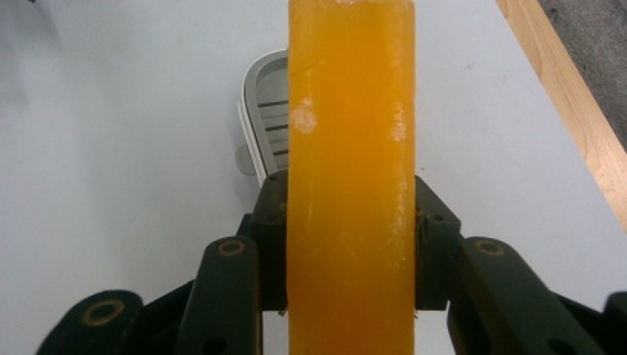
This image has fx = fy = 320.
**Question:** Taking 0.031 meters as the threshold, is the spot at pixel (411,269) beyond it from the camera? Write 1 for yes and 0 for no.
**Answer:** 1

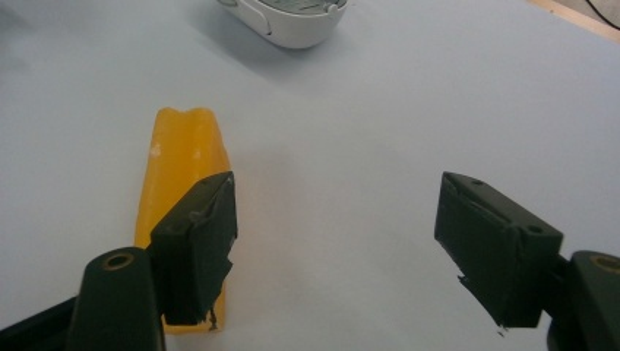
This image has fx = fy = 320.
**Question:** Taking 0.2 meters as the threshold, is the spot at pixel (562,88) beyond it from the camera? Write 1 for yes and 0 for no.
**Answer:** 1

